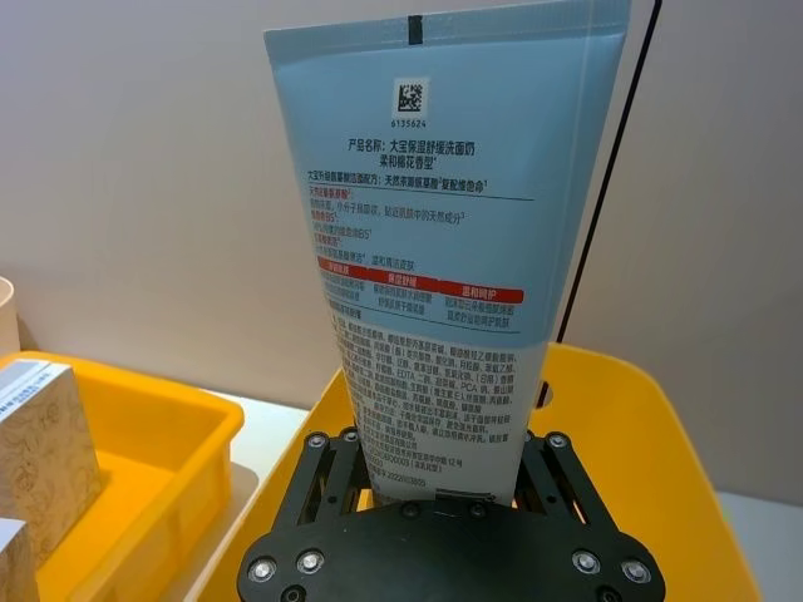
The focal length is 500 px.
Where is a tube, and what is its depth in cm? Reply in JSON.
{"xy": [444, 132], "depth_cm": 9.0}
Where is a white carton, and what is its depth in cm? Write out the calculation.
Location: (48, 463)
Edge pixels: (50, 363), (50, 554)
Apparent size = 554 - 363 = 191 px
Physical size ≈ 11.3 cm
Distance = focal length · physical size / apparent size = 500 · 11.3 / 191 = 29.6 cm
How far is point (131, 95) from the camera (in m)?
0.351
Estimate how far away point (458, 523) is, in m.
0.117
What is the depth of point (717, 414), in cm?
38.9
